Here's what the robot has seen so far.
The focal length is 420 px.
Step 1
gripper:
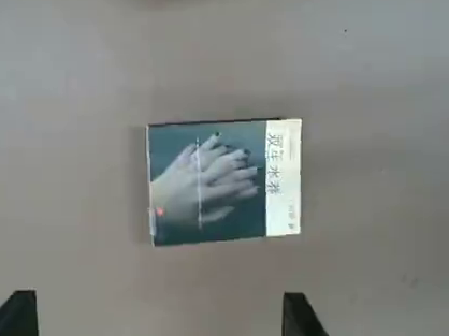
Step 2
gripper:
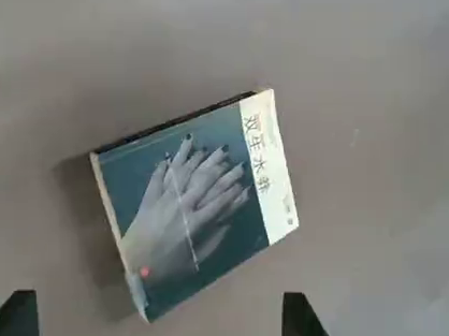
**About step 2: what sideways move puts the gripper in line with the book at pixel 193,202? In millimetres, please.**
right by 13

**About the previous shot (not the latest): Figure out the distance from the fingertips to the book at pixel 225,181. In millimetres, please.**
414

